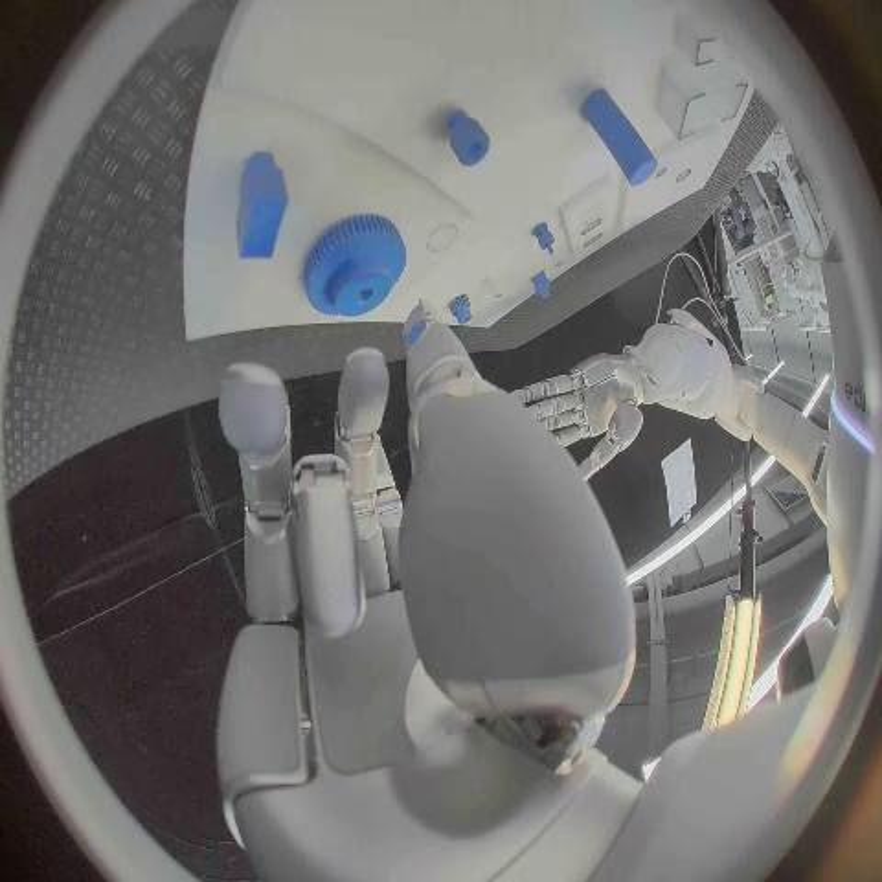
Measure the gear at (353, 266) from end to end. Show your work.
True size ≈ 4.8 cm
Edge pixels: (353, 215), (353, 316)
Size in the image = 316 − 215 = 101 px
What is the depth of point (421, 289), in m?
0.197
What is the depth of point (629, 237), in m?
0.251
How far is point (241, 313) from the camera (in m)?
0.110
